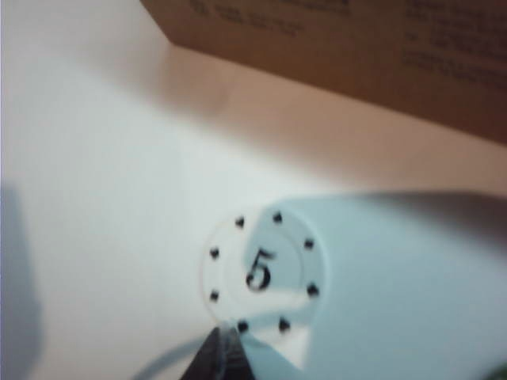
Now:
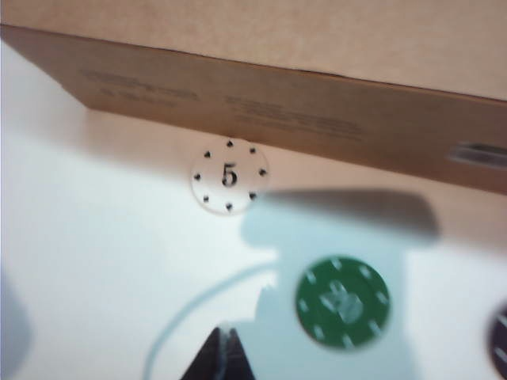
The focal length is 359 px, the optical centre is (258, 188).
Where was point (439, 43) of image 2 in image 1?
out of view
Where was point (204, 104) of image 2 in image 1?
[355, 27]
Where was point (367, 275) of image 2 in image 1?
out of view
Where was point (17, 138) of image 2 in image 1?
[80, 74]
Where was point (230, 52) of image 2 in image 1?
out of view
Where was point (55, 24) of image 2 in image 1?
out of view
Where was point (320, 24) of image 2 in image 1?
out of view
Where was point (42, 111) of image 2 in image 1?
[114, 43]
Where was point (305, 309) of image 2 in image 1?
out of view
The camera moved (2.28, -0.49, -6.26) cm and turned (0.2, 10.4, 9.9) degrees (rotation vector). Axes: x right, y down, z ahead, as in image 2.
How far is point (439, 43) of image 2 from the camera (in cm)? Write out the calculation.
In image 1: out of view, so can't triangulate
Depth by eye ≈ 10.1 cm
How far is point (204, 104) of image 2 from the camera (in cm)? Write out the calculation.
In image 1: (355, 27)
Lens distortion: small
Corrected for the turn = (355, 27) rotated by (-0.2, -10.4, -9.9) degrees = (260, 24)
Shift in y = 24 - 104 = -80 px
Pixels from centre = 24 - 188 = -164 px
Depth = (focal length × move down - pixels from centre × move ahead) / shift = (359 × (-0.49) - (-164) × (-6.26)) / (-80) = (-175.91 - 1026.64) / (-80) = -1202.55 / (-80) = 15.0 cm
